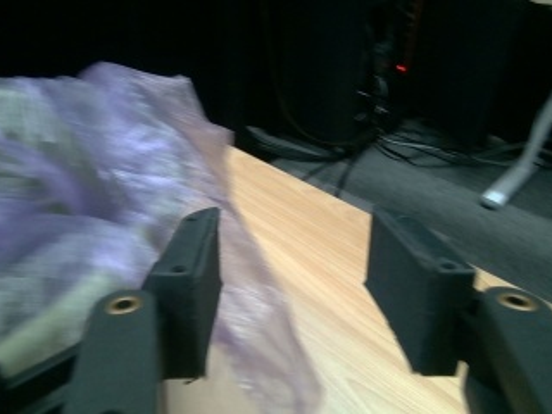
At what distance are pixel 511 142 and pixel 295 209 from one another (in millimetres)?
1681

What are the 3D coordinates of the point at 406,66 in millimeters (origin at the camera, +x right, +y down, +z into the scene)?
(642, -696, 1874)

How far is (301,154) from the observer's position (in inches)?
68.23

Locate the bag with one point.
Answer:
[69, 163]

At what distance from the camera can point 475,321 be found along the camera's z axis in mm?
70

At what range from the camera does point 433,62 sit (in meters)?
1.708

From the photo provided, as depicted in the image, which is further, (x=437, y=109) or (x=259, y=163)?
(x=437, y=109)

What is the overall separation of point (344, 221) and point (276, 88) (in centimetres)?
123.1

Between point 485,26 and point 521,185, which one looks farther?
point 521,185

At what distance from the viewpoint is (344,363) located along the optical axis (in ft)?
0.963

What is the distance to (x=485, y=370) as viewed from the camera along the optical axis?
0.066 metres

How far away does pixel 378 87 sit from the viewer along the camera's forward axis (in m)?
1.782

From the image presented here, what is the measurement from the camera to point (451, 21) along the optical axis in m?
1.555

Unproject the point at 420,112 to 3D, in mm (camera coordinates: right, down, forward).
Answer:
(717, -470, 1897)

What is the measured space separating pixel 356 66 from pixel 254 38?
412mm

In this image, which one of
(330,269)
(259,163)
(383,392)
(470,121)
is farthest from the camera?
(470,121)

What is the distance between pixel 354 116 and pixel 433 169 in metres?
0.446

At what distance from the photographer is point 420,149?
1.842m
